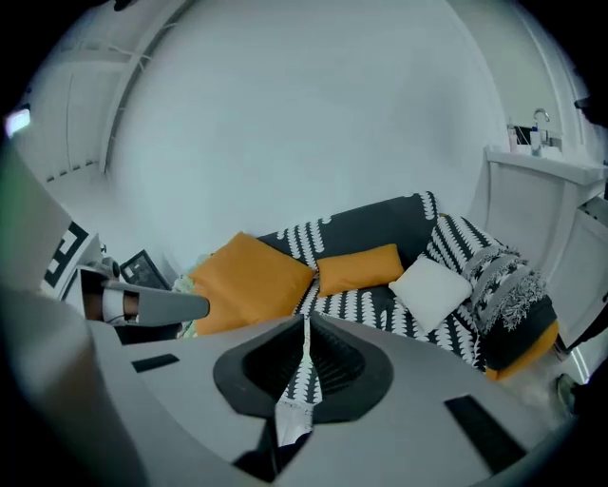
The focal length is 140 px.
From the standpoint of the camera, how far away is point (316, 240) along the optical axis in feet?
2.35

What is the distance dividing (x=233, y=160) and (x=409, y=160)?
88.8cm

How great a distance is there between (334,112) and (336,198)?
39.1 cm

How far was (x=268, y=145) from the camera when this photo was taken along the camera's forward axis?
613 mm

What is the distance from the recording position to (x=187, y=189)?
2.750 ft

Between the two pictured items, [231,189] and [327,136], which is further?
[231,189]

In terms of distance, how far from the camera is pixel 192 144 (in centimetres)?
67.3

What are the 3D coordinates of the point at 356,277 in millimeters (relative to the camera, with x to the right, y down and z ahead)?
(201, 137, 551)

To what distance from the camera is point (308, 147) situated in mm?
588

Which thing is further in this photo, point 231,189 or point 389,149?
point 231,189

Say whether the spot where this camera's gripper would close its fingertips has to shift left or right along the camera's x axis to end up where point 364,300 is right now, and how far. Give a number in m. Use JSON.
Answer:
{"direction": "right", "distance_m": 0.233}

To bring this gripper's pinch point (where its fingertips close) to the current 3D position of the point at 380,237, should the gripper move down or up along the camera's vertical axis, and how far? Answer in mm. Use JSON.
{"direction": "up", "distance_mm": 80}

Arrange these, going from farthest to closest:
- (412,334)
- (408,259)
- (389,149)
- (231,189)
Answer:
(231,189), (408,259), (389,149), (412,334)

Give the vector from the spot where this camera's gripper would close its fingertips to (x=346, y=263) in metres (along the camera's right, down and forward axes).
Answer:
(0.176, 0.035, 0.489)

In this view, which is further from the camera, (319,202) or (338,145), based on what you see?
(319,202)

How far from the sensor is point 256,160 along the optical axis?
2.167 ft

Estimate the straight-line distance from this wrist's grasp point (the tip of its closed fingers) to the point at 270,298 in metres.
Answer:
0.54

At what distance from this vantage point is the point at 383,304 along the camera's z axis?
0.45 meters

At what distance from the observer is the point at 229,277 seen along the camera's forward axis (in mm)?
611

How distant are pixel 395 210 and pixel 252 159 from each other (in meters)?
0.75

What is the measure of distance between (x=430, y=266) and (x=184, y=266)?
1.98 meters

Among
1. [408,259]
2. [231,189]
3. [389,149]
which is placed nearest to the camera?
[389,149]

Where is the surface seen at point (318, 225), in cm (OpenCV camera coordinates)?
(6.0, -8.6, 70.6)

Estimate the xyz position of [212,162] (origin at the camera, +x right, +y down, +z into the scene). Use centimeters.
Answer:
(-56.8, -48.8, 70.9)

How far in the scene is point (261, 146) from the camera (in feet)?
2.04

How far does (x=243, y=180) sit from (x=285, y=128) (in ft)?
1.15

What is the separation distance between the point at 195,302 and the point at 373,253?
60.4 centimetres
